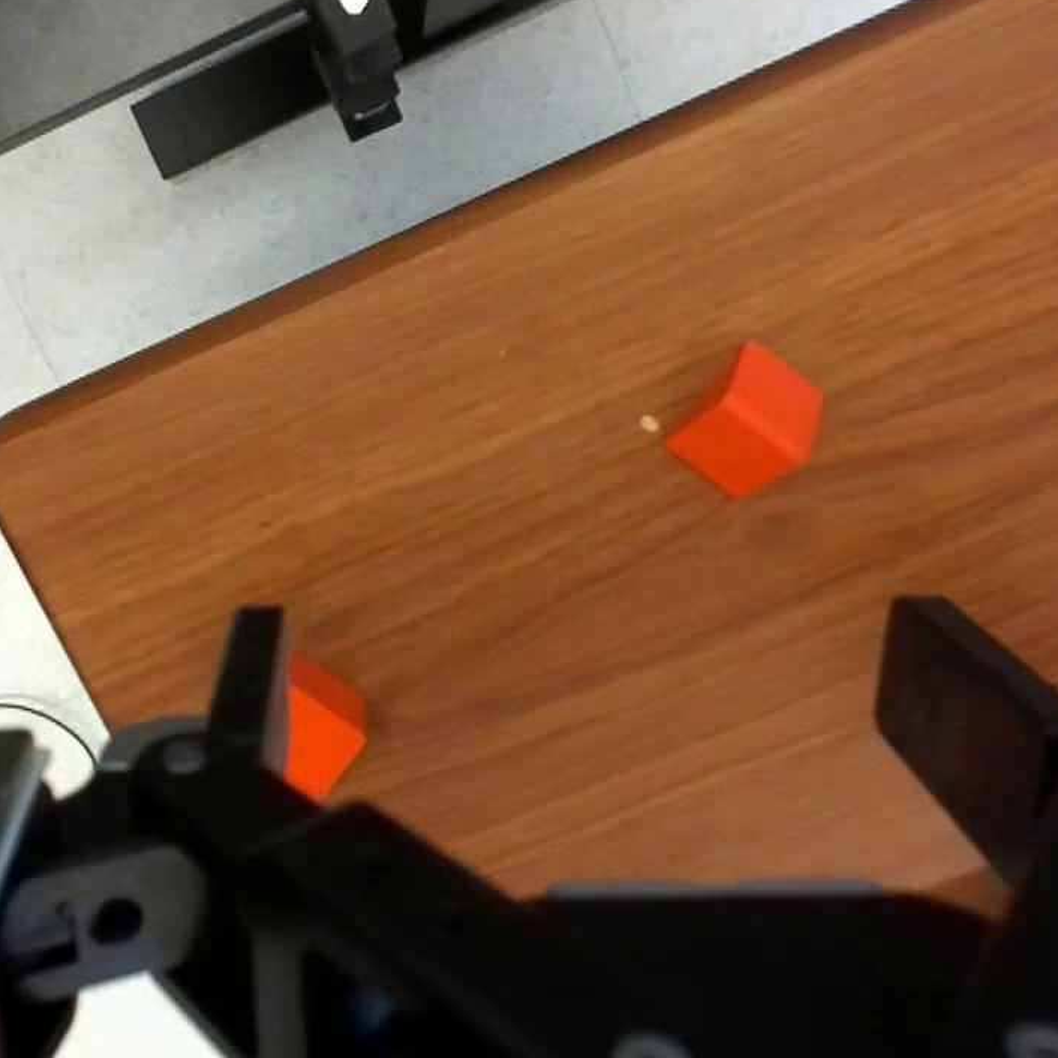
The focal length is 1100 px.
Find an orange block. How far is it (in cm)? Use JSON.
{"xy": [745, 441], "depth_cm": 30.7}
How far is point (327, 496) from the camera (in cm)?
32.5
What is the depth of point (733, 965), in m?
0.088
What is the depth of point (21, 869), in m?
0.099
